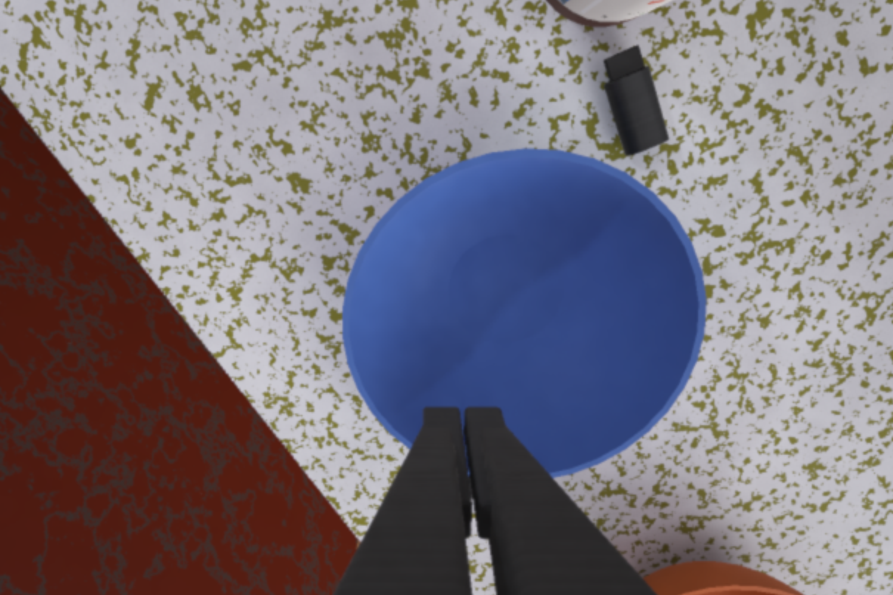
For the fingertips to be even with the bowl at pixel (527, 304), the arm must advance 14 cm.
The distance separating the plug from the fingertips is 17 cm.
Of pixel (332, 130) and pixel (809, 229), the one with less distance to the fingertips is pixel (332, 130).
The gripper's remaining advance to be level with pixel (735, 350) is 14 cm.
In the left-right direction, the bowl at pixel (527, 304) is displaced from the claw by 4 cm to the right.
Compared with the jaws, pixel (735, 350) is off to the right.
